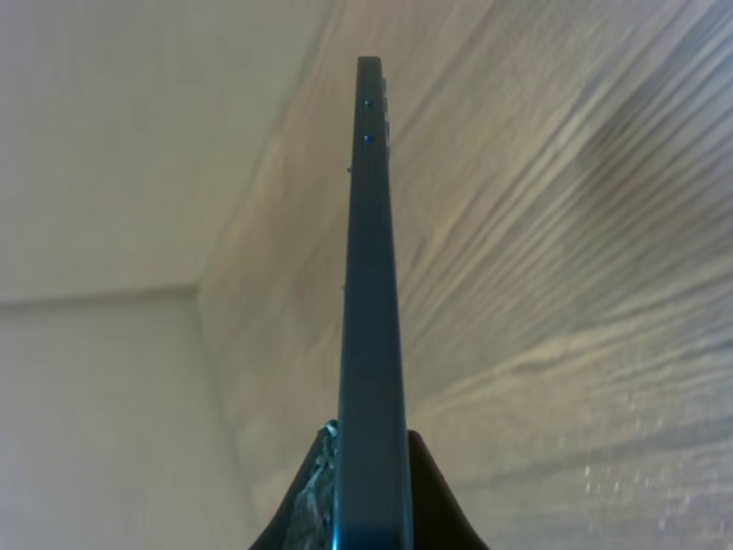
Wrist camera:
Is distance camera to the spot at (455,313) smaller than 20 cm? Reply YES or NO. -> NO
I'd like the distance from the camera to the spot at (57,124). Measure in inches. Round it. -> That's 20 in.
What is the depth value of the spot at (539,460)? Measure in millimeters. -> Roughly 344 mm from the viewpoint.
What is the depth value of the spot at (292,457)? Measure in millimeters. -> The spot at (292,457) sits about 699 mm away.
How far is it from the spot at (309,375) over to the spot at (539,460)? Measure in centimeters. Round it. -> They're about 34 cm apart.
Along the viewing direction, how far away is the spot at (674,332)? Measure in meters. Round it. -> 0.26 m, roughly.
